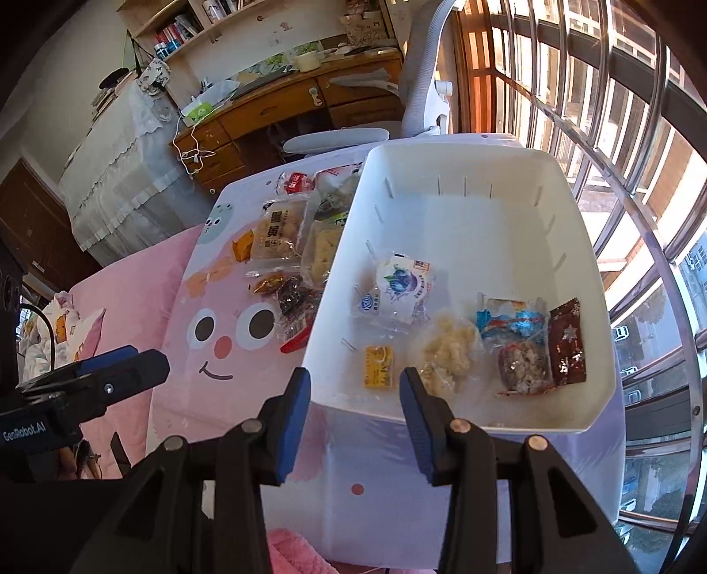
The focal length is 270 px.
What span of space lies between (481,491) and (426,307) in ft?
0.812

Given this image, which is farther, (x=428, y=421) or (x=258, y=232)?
(x=258, y=232)

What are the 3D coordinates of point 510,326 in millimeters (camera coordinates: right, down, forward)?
(149, 22, 227)

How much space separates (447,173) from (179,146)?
136.3 cm

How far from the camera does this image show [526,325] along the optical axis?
22.5cm

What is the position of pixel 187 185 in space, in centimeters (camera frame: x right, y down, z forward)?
(-97.7, -69.1, 124.7)

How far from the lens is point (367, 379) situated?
248 millimetres

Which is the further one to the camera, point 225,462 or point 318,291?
point 318,291

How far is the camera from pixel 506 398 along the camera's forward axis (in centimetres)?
21.8

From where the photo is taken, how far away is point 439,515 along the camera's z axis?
0.186 meters

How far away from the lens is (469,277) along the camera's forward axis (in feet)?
0.947

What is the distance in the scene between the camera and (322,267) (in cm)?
28.6

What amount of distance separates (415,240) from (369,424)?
0.739ft

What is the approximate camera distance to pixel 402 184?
0.356m

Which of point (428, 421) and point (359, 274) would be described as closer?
point (428, 421)

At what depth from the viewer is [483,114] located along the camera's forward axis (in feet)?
2.120

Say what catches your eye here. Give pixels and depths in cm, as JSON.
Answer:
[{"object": "white plastic bin", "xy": [575, 230], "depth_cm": 20.1}, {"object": "brown bar", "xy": [567, 347], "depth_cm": 18.7}, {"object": "blueberry packet", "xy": [400, 283], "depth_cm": 25.9}]

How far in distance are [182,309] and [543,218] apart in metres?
0.588
